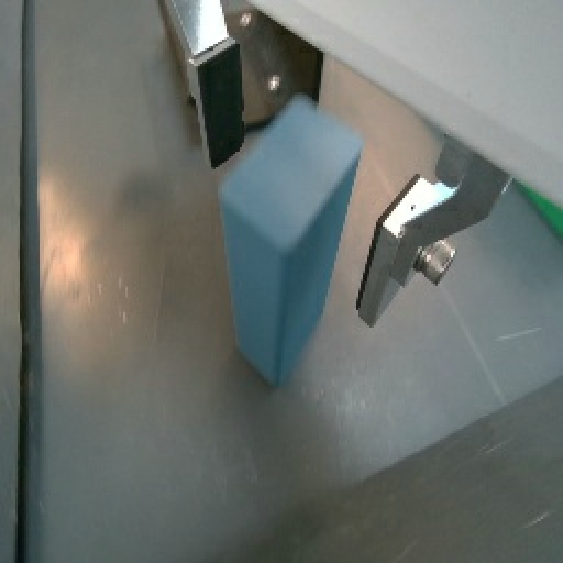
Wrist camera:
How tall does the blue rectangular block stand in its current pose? About 101 mm
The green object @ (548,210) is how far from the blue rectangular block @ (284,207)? About 233 mm
